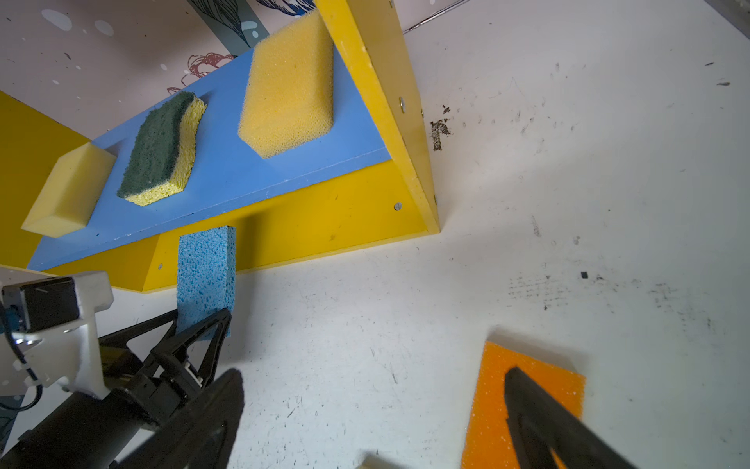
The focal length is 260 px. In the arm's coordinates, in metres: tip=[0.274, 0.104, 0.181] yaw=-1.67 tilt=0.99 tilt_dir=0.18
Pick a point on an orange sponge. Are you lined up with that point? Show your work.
Orange sponge: at (488, 448)
Where the gripper would land if lowered vertically: (446, 378)
Gap right in the image ≈ 0.028 m
Gap up in the image ≈ -0.042 m
Image right, in the arm's axes = (cos(yaw), sin(yaw)) = (cos(-1.67), sin(-1.67)) = (-0.099, -0.995)
Image up, in the arm's axes = (-sin(yaw), cos(yaw)) = (0.995, -0.099)
Move = gap right × image right + gap up × image up = 0.028 × (-0.099, -0.995) + (-0.042) × (0.995, -0.099) = (-0.045, -0.024) m
Goal = tip + move = (0.274, 0.104) + (-0.045, -0.024) = (0.229, 0.080) m
Length of the move = √((-0.045)² + (-0.024)²) = 0.051 m
Lined up (within 0.02 m)? 0.051 ≥ 0.02, so no
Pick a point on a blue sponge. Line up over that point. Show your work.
Blue sponge: at (207, 264)
Where the gripper would land if lowered vertically: (446, 378)
Gap right in the image ≈ -0.252 m
Gap up in the image ≈ 0.108 m
Image right, in the arm's axes = (cos(yaw), sin(yaw)) = (cos(-1.67), sin(-1.67)) = (-0.099, -0.995)
Image up, in the arm's axes = (-sin(yaw), cos(yaw)) = (0.995, -0.099)
Move = gap right × image right + gap up × image up = -0.252 × (-0.099, -0.995) + 0.108 × (0.995, -0.099) = (0.132, 0.240) m
Goal = tip + move = (0.274, 0.104) + (0.132, 0.240) = (0.406, 0.344) m
Length of the move = √(0.132² + 0.240²) = 0.274 m
Lined up to begin with (within 0.02 m)? 0.274 ≥ 0.02, so no
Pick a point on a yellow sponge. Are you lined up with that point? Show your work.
Yellow sponge: at (287, 110)
Where the gripper would land if lowered vertically: (446, 378)
Gap right in the image ≈ -0.066 m
Gap up in the image ≈ 0.156 m
Image right, in the arm's axes = (cos(yaw), sin(yaw)) = (cos(-1.67), sin(-1.67)) = (-0.099, -0.995)
Image up, in the arm's axes = (-sin(yaw), cos(yaw)) = (0.995, -0.099)
Move = gap right × image right + gap up × image up = -0.066 × (-0.099, -0.995) + 0.156 × (0.995, -0.099) = (0.162, 0.050) m
Goal = tip + move = (0.274, 0.104) + (0.162, 0.050) = (0.436, 0.154) m
Length of the move = √(0.162² + 0.050²) = 0.170 m
Lined up (within 0.02 m)? 0.170 ≥ 0.02, so no
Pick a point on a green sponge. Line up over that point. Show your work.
Green sponge: at (162, 157)
Where the gripper would land if lowered vertically: (446, 378)
Gap right in the image ≈ -0.214 m
Gap up in the image ≈ 0.168 m
Image right, in the arm's axes = (cos(yaw), sin(yaw)) = (cos(-1.67), sin(-1.67)) = (-0.099, -0.995)
Image up, in the arm's axes = (-sin(yaw), cos(yaw)) = (0.995, -0.099)
Move = gap right × image right + gap up × image up = -0.214 × (-0.099, -0.995) + 0.168 × (0.995, -0.099) = (0.188, 0.196) m
Goal = tip + move = (0.274, 0.104) + (0.188, 0.196) = (0.462, 0.300) m
Length of the move = √(0.188² + 0.196²) = 0.272 m
Lined up to begin with (within 0.02 m)? 0.272 ≥ 0.02, so no
